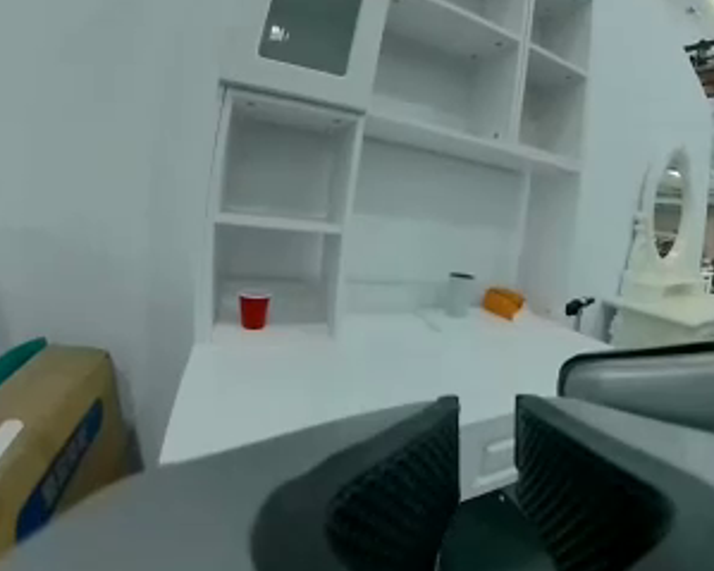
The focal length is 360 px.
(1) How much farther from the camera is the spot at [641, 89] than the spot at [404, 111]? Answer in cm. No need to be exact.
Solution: 21 centimetres behind.
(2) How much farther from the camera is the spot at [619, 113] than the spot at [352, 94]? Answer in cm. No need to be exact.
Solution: 48 centimetres behind.
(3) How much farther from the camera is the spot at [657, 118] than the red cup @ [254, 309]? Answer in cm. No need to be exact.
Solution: 43 centimetres behind.
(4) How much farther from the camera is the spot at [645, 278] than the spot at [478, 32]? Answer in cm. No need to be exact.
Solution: 58 centimetres behind.
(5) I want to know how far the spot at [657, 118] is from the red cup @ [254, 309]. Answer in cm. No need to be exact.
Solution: Estimated: 197 centimetres.
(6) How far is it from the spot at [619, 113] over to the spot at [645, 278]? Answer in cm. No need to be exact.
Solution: Just about 81 centimetres.
